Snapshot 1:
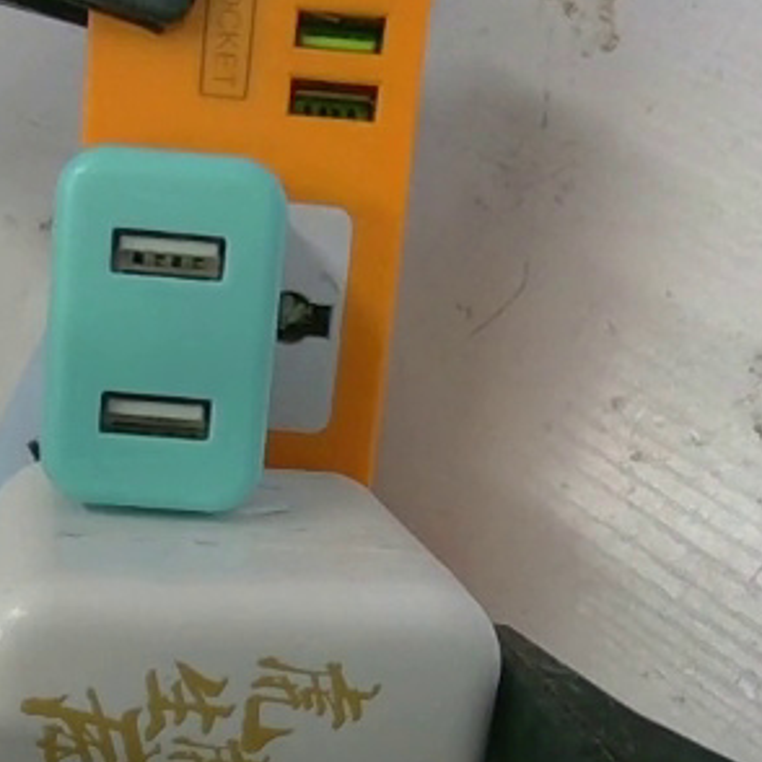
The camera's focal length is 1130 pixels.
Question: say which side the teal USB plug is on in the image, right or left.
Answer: left

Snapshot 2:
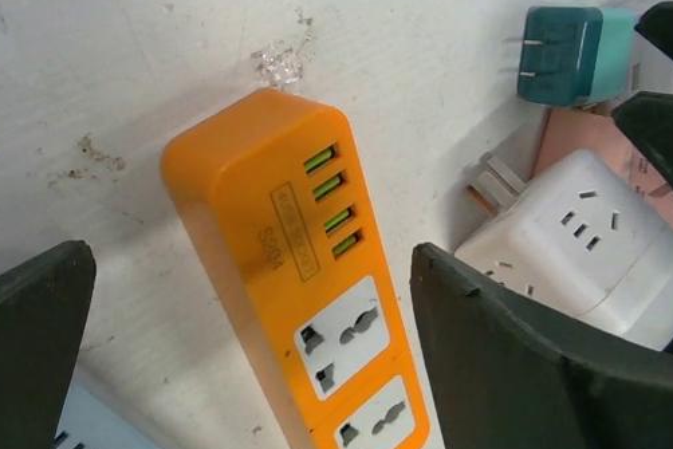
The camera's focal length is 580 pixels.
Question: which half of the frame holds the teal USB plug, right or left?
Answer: right

